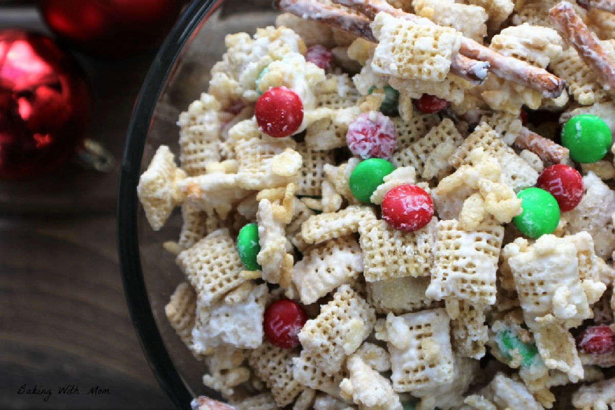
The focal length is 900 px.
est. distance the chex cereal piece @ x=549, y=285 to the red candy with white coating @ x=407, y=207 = 1.6 inches.
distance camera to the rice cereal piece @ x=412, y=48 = 8.9 inches.
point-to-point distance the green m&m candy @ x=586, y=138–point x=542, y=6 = 1.6 inches.
